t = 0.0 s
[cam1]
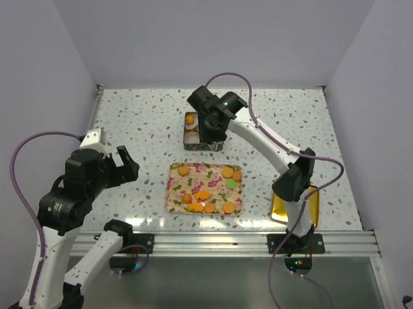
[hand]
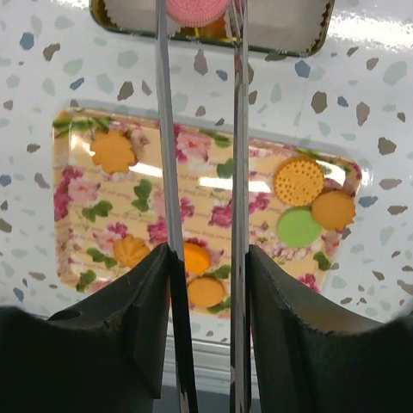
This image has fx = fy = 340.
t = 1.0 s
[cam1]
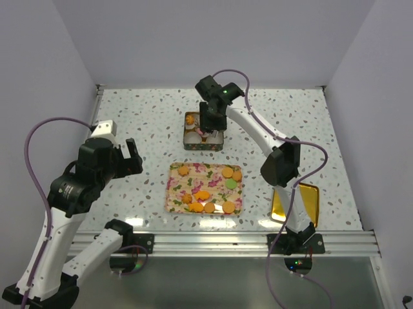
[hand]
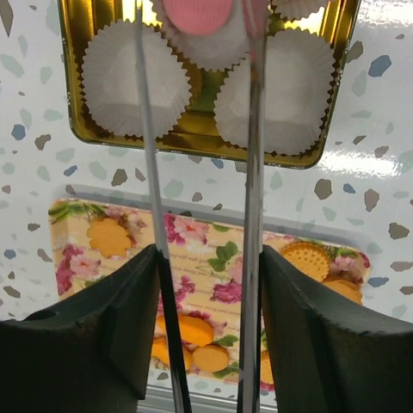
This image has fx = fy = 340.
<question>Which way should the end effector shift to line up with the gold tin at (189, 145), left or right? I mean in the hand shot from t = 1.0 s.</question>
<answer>Left</answer>
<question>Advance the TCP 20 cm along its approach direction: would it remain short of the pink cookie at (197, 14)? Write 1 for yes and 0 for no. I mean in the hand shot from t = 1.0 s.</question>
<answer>0</answer>
